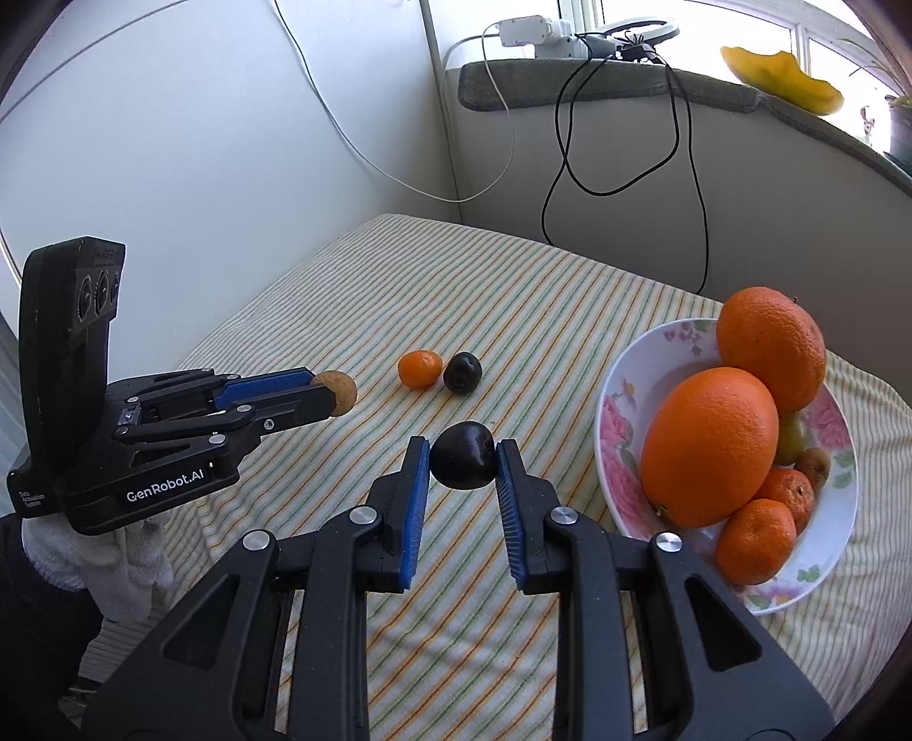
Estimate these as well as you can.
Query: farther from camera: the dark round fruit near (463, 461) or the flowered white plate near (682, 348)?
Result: The flowered white plate
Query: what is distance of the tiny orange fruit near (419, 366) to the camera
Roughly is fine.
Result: Roughly 9 inches
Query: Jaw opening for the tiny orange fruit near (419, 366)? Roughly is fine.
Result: Roughly 1 inch
